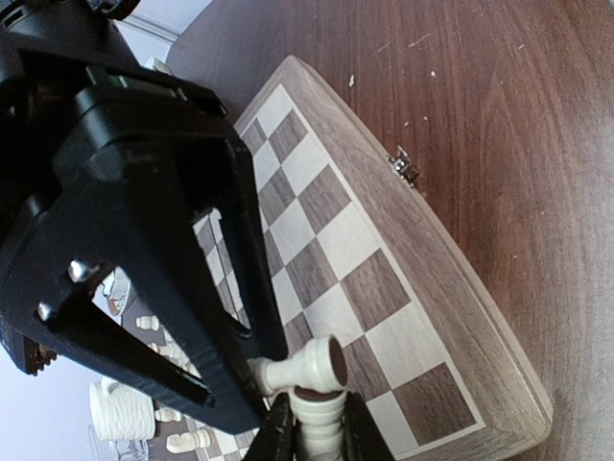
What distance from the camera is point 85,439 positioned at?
45.1 cm

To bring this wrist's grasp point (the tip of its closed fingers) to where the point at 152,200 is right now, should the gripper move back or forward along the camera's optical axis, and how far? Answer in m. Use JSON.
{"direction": "back", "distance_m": 0.043}

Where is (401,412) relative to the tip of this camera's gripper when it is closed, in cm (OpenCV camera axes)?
(3.8, 2.6, 3.7)

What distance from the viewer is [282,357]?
0.379ft

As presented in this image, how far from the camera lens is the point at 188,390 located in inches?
3.07

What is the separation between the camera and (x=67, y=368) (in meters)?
0.455

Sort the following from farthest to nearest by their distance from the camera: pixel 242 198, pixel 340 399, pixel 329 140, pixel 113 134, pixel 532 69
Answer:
pixel 329 140 → pixel 532 69 → pixel 242 198 → pixel 340 399 → pixel 113 134

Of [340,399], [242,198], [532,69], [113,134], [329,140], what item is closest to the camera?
[113,134]

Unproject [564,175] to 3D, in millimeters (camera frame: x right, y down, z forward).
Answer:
(113, -29, 115)

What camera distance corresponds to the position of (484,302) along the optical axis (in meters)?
0.116

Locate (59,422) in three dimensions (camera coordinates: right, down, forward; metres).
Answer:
(-0.498, 0.353, 0.419)

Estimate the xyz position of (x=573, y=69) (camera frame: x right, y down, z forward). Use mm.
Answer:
(129, -85, 111)

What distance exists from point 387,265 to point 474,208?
0.172 ft

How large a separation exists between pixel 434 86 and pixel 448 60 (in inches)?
0.78

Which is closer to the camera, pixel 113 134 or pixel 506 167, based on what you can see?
pixel 113 134

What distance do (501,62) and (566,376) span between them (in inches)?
6.31

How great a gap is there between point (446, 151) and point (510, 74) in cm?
5.8

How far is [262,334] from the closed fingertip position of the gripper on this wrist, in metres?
0.034

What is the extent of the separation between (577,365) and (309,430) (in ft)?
0.389

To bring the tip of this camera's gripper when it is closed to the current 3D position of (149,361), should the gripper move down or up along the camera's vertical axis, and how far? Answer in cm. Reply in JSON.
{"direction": "up", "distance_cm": 1.9}

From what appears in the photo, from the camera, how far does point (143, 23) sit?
57.1cm

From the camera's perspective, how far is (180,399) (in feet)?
0.248

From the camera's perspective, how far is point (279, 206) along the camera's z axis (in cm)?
20.6

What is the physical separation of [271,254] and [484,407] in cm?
15.0

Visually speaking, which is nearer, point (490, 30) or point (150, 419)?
point (490, 30)

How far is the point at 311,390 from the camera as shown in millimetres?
80

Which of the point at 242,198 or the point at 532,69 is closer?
the point at 242,198
